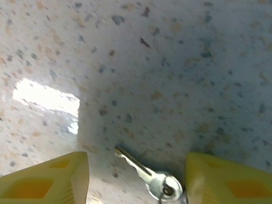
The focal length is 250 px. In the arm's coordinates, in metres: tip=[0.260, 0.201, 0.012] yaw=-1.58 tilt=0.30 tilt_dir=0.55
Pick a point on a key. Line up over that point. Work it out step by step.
Key: at (143, 170)
Where the gripper would land: (138, 158)
Error right in the image ≈ 0.001 m
Error up in the image ≈ -0.005 m
Image right, in the arm's axes = (cos(yaw), sin(yaw)) = (cos(-1.58), sin(-1.58)) = (-0.009, -1.000)
Image up, in the arm's axes = (-sin(yaw), cos(yaw)) = (1.000, -0.009)
Move = error right · image right + error up · image up = 0.001 · (-0.009, -1.000) + (-0.005) · (1.000, -0.009) = (-0.005, -0.001) m
Goal = tip + move = (0.260, 0.201) + (-0.005, -0.001) = (0.255, 0.200) m
Length of the move = √((-0.005)² + (-0.001)²) = 0.005 m
Lined up already (within 0.02 m)? 0.005 < 0.02, so yes
